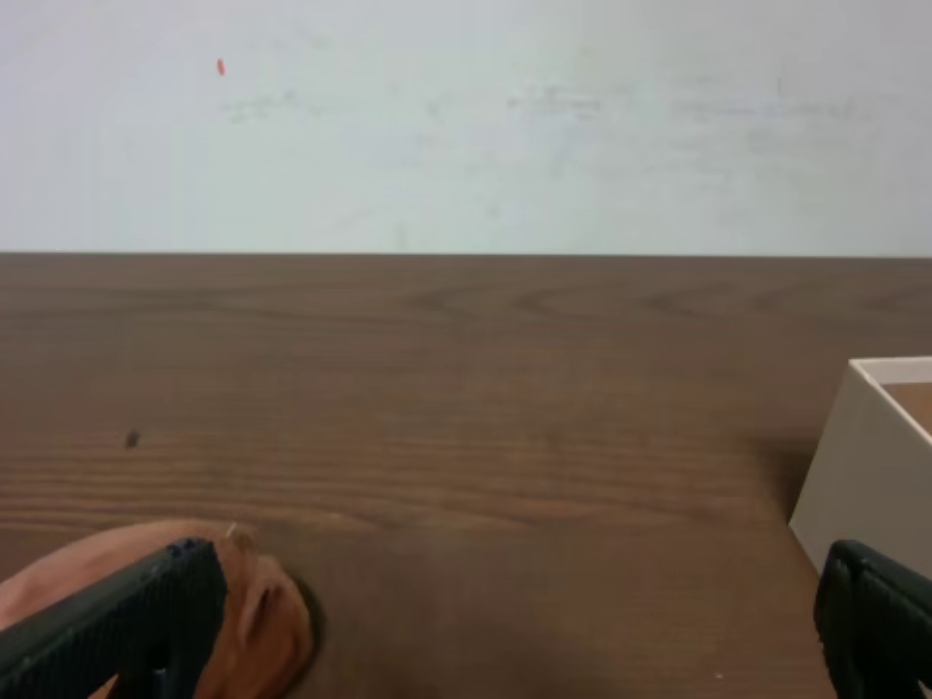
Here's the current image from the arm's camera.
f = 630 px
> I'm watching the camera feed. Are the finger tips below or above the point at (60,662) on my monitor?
above
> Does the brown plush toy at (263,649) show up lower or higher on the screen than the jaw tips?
lower
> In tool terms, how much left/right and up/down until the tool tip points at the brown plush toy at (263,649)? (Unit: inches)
left: 3.3 inches, down: 4.5 inches
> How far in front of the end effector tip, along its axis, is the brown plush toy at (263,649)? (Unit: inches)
approx. 3.0 inches
